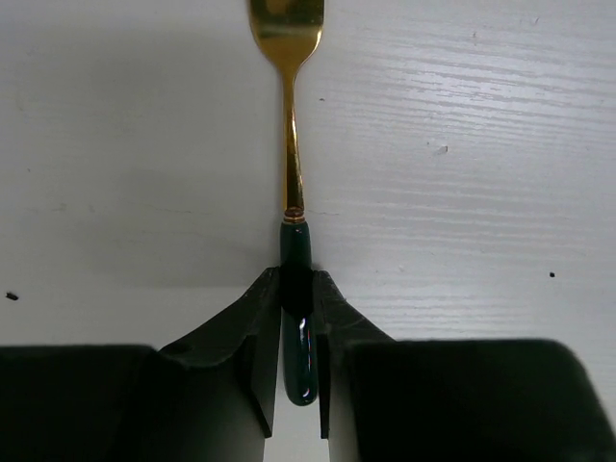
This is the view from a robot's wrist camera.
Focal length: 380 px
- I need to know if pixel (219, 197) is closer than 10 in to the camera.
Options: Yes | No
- Yes
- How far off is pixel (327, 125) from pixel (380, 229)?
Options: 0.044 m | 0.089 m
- 0.044 m
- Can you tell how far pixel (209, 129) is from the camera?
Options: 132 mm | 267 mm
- 132 mm
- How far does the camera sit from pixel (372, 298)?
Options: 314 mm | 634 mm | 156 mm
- 156 mm
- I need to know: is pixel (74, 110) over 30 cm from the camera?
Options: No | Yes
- No
